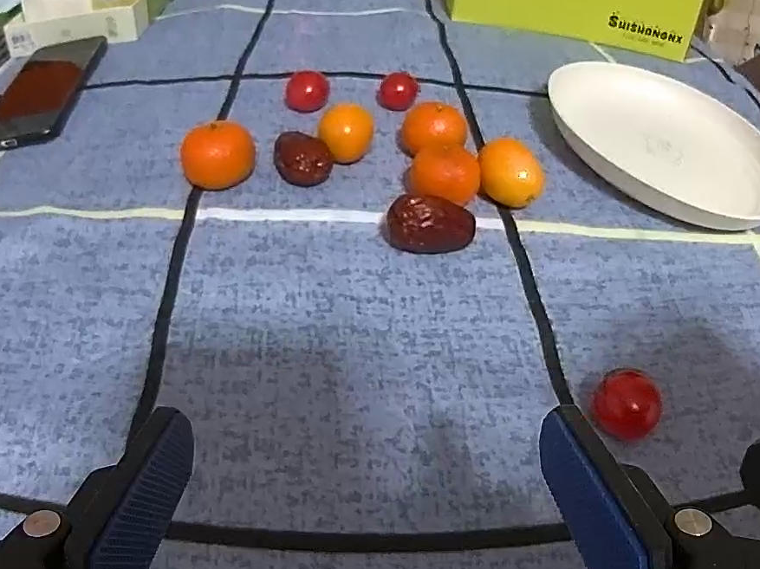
Carrying the black phone to the orange at (218, 151) means a horizontal move to the right in the frame.
The side of the image the white plate at (652, 135) must move toward to reach the black phone is the left.
Since the tissue box at (122, 22) won't move, the white plate at (652, 135) must go to the left in the image to meet it.
In this shot, the vertical image direction of the tissue box at (122, 22) with respect to the orange at (218, 151) is up.
Vertical direction in the photo, the white plate at (652, 135) to the tissue box at (122, 22): up.
